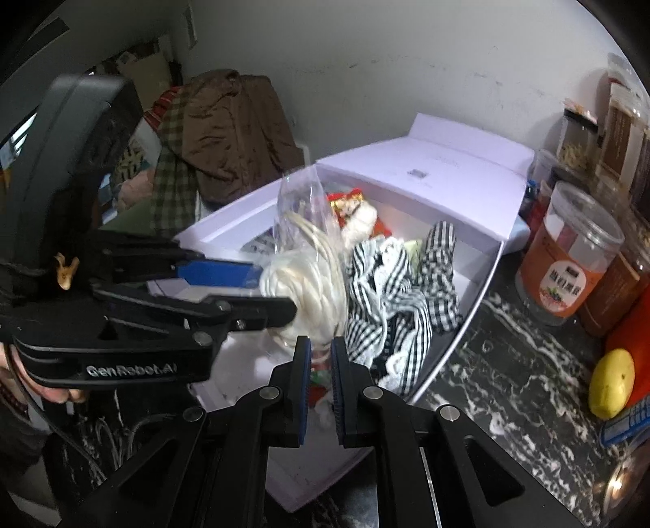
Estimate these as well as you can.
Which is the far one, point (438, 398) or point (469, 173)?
point (469, 173)
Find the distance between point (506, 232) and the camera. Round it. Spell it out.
sixteen centimetres
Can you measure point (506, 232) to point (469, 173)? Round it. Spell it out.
twelve centimetres
